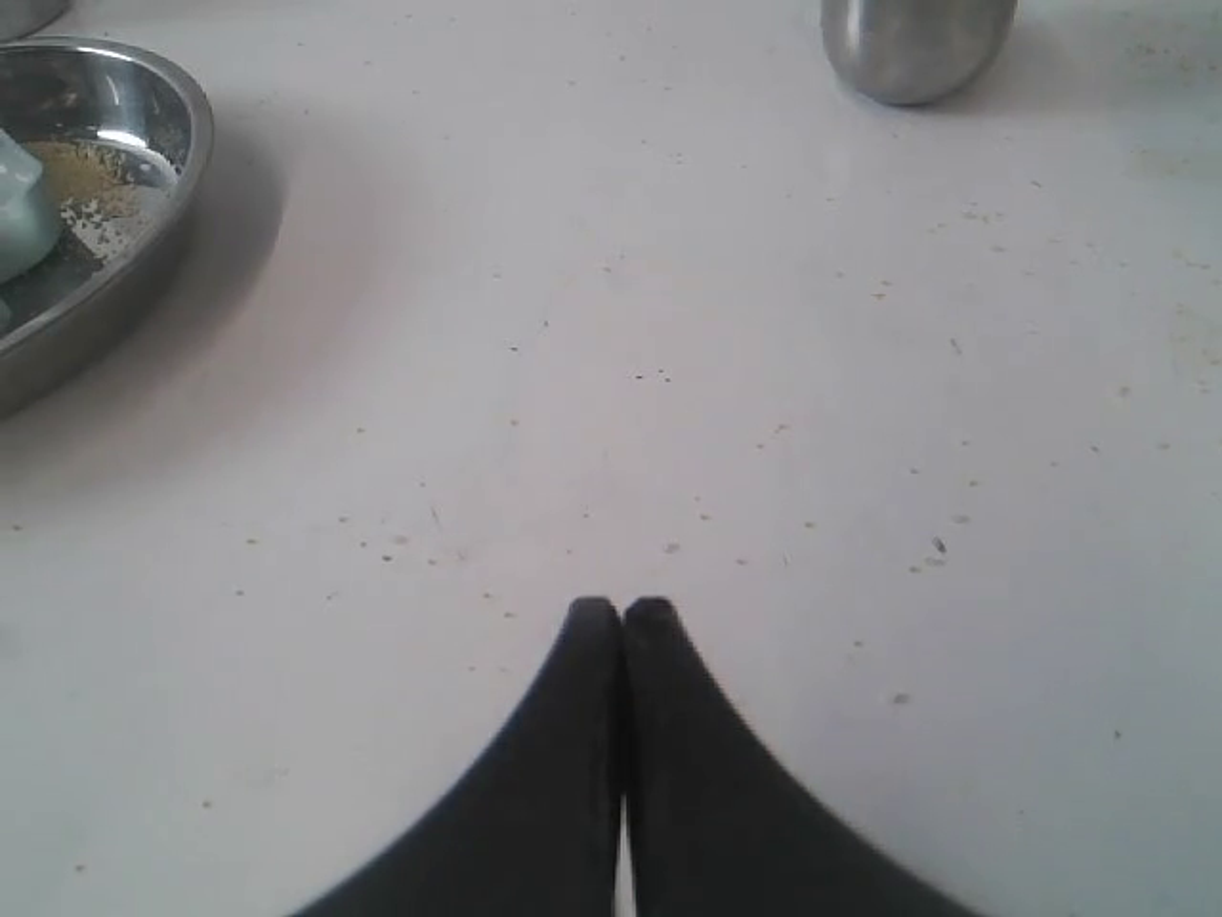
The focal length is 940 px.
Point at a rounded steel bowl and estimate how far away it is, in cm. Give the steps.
Location: (905, 52)
Edges: (827, 52), (997, 52)
Apparent span = 997 - 827 = 170 px
True span ~ 6.7 cm
Distance from the camera = focal length * true span / apparent span = 940 * 6.7 / 170 = 37.0 cm
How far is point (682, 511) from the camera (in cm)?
27.2
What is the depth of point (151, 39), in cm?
50.3
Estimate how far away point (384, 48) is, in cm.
47.5
